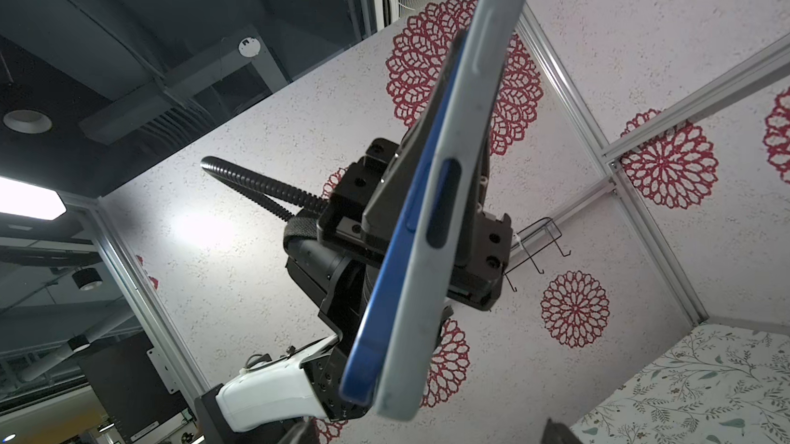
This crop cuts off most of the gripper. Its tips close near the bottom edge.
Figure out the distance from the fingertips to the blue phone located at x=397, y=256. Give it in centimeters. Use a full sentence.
From the end effector fingertips to the blue phone located at x=397, y=256 it is 5.3 cm.
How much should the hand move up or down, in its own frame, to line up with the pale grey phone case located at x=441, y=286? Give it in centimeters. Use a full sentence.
The up/down offset of the pale grey phone case located at x=441, y=286 from the tool axis, in the gripper frame, is 4.6 cm up.
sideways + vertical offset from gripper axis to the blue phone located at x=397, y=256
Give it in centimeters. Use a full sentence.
Aligning the claw with the blue phone located at x=397, y=256 in the gripper frame takes 0.7 cm left and 5.2 cm up.
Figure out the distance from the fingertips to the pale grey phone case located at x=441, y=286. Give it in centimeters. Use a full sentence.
From the end effector fingertips to the pale grey phone case located at x=441, y=286 it is 4.7 cm.
